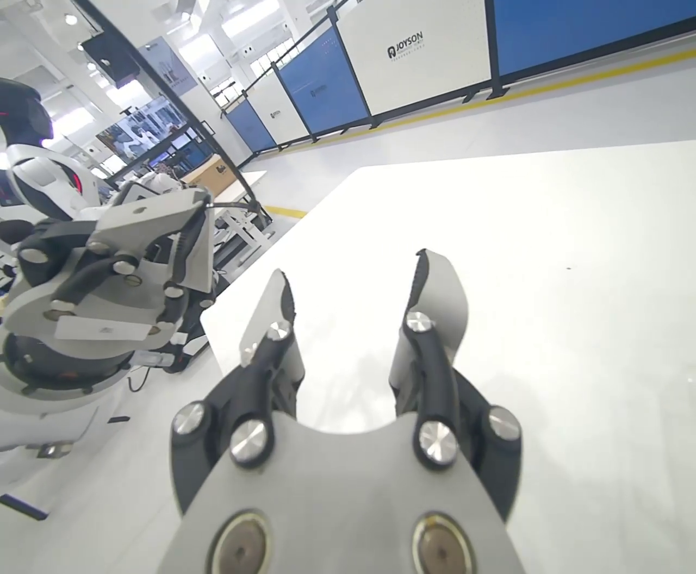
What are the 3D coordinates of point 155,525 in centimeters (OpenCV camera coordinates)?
(-89.8, 110.3, 103.4)

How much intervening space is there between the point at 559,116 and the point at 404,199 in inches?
69.54

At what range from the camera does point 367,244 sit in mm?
447

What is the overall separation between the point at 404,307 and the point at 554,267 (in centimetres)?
17.2

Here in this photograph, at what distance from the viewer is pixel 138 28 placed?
10.519ft

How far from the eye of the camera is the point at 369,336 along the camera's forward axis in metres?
0.317

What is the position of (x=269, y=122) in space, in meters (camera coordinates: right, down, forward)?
(-1.604, -2.539, 4.153)

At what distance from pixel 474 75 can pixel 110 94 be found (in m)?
4.820

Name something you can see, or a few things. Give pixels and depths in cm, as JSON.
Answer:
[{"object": "worktop", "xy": [545, 216], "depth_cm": 30.6}]

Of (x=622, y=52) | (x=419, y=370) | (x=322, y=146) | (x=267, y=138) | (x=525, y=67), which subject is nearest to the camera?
(x=419, y=370)

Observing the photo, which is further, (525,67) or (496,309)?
(525,67)

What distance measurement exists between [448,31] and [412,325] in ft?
9.374

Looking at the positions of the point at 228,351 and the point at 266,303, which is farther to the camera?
the point at 228,351

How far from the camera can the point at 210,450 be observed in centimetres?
6.1

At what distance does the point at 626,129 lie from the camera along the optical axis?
1.225 meters

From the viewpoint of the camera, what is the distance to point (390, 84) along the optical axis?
259.4cm

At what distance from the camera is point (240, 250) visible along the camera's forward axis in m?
2.217

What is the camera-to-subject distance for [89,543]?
3.653 ft
